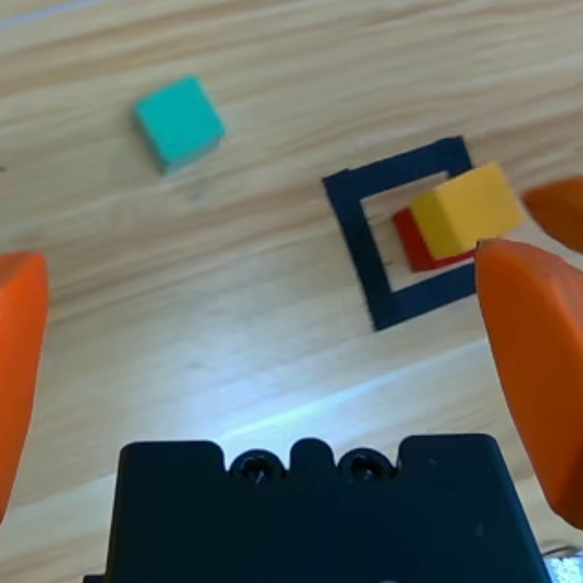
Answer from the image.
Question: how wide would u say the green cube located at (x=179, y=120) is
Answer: 4.2 centimetres.

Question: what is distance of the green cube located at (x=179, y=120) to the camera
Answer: 41.6 centimetres.

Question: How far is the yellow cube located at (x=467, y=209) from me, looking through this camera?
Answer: 39.0 centimetres.

